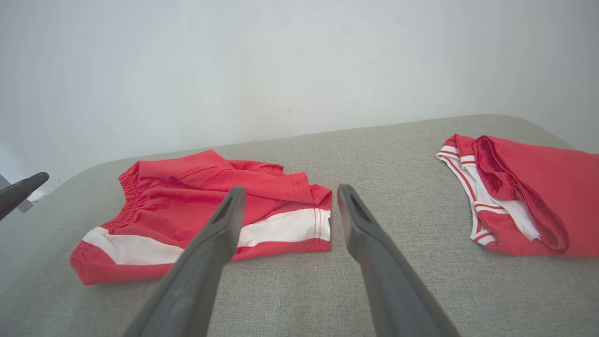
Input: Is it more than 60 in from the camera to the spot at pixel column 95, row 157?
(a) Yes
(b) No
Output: b
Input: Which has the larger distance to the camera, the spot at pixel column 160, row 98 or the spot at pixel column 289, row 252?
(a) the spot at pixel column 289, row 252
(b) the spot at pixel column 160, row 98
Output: b
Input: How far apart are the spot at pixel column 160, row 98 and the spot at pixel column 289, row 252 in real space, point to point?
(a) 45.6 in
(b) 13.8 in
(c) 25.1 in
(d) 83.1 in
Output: c
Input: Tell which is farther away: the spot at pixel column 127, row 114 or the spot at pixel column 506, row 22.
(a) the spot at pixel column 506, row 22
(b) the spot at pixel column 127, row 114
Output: b
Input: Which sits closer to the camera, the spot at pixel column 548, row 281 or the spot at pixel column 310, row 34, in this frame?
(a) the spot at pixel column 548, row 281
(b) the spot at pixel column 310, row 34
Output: a
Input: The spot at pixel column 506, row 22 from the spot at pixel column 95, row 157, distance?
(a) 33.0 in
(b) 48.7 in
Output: b
